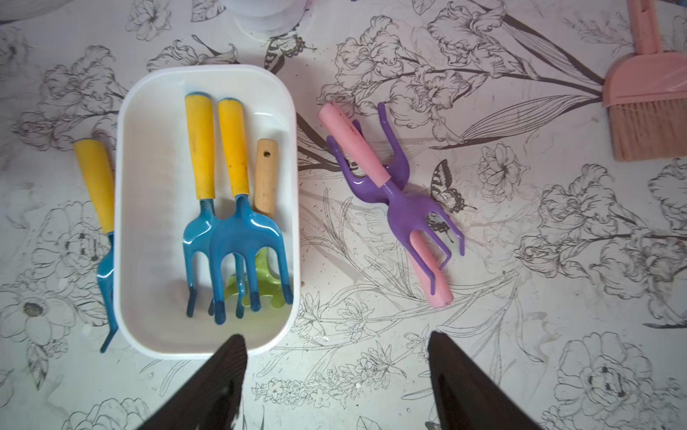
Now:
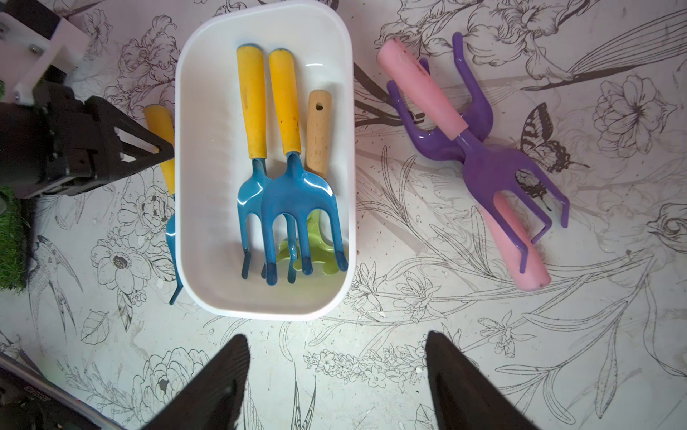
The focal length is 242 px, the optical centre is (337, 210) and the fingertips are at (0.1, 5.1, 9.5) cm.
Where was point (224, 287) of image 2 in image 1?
[165, 328]
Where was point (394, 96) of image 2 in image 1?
[333, 146]
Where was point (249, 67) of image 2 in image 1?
[198, 114]
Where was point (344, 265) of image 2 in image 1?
[290, 298]
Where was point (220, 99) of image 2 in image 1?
[166, 138]
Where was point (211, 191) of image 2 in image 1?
[154, 230]
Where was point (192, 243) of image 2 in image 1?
[132, 283]
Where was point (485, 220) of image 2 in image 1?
[406, 251]
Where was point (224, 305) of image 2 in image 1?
[165, 348]
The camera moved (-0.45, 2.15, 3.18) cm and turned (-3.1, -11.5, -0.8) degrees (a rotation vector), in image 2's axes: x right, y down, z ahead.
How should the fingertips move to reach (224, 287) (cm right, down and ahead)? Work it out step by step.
In image 1: (165, 328)
Lens distortion: small, but non-square pixels can throw off triangulation
Depth by eye ≈ 23.2 cm
Right of the camera ≈ -10.9 cm
Down from the camera ≈ 6.9 cm
Offset = (right, down, depth) - fingertips = (-10.9, 6.9, 23.2) - (0.1, 5.1, 9.5) = (-11.0, 1.8, 13.7) cm
Between the fingers? no
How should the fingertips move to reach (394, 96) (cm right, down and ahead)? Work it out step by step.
In image 1: (333, 146)
Lens distortion: small, but non-square pixels can throw off triangulation
Depth by eye ≈ 23.2 cm
Right of the camera ≈ 5.5 cm
Down from the camera ≈ -10.2 cm
Offset = (right, down, depth) - fingertips = (5.5, -10.2, 23.2) - (0.1, 5.1, 9.5) = (5.4, -15.3, 13.7) cm
Between the fingers? no
